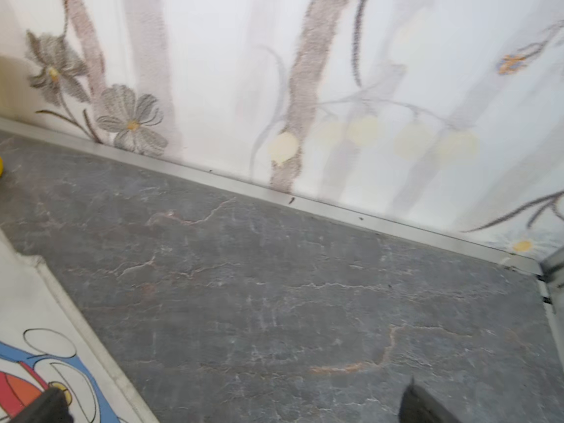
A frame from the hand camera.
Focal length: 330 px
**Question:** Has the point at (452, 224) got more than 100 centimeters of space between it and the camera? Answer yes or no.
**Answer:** No

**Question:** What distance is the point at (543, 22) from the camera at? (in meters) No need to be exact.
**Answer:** Roughly 0.31 meters

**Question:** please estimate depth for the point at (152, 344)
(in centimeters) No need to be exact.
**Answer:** Roughly 31 centimeters

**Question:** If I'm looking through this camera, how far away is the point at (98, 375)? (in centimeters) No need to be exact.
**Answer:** Roughly 28 centimeters

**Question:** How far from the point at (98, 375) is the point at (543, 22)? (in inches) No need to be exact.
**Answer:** Roughly 18 inches

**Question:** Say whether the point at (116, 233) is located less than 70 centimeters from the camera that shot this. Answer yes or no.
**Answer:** Yes

